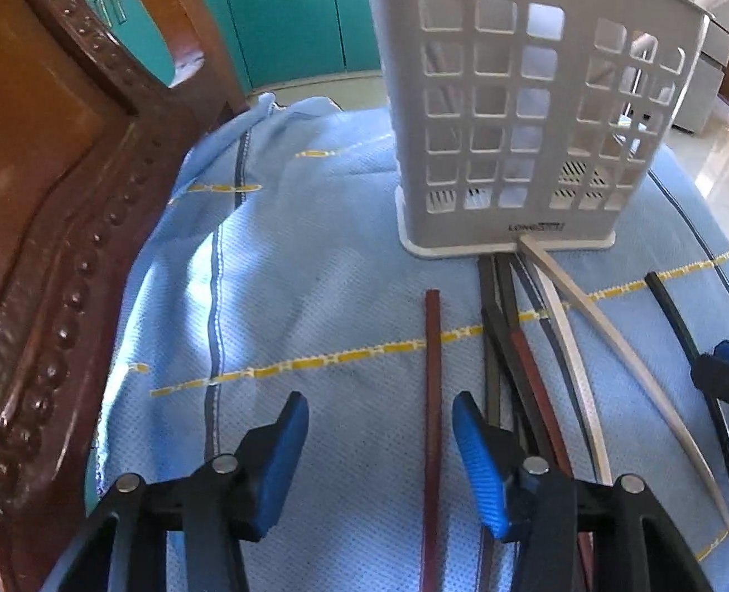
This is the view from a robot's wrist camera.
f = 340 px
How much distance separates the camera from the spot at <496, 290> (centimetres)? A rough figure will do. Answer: 16
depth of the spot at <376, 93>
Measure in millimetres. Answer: 1162
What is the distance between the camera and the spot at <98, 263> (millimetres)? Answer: 101
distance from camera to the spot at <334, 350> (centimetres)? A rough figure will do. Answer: 15
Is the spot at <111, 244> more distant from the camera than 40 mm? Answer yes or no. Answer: yes
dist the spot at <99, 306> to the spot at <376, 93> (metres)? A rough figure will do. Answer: 1.33
